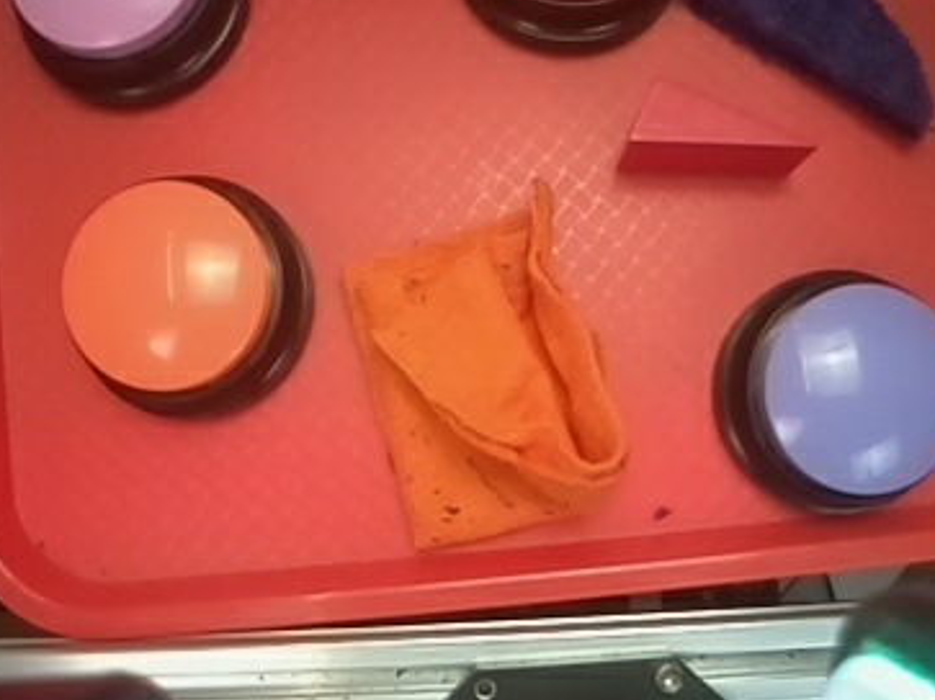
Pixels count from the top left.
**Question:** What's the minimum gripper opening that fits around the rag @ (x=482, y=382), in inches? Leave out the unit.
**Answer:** 3.1

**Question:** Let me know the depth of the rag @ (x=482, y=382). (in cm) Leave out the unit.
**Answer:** 28.1

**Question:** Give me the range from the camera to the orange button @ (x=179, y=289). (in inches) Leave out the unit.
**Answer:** 10.9

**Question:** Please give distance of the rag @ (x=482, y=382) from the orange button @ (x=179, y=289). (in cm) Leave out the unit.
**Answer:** 10.4

